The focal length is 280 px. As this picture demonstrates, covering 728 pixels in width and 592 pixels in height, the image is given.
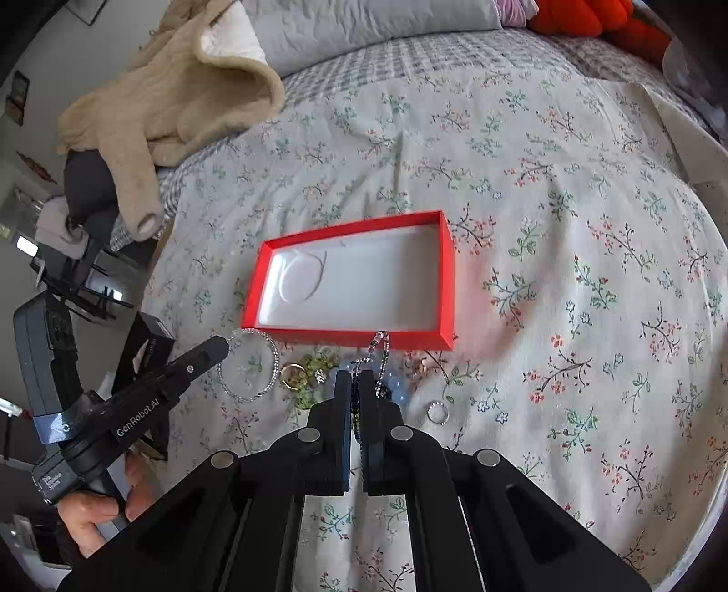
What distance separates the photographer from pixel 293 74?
55.3 centimetres

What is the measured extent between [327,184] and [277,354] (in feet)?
0.766

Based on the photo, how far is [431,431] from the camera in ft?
0.635

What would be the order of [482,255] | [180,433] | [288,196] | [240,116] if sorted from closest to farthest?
[482,255], [180,433], [288,196], [240,116]

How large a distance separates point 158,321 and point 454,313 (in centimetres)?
49.0

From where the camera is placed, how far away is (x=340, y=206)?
0.319 metres

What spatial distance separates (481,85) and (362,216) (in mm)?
274

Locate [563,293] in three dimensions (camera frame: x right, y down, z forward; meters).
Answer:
(0.166, -0.011, 0.178)

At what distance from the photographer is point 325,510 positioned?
0.648 feet

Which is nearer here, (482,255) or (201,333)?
(482,255)

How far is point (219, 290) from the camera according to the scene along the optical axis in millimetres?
359

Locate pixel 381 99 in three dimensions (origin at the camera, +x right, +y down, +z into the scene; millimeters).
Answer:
(38, -315, 337)

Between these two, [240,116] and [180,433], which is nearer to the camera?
[180,433]

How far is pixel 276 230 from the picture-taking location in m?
0.351

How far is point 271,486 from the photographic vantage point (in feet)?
0.192

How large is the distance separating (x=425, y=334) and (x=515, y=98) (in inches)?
14.15

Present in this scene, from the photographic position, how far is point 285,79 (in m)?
0.559
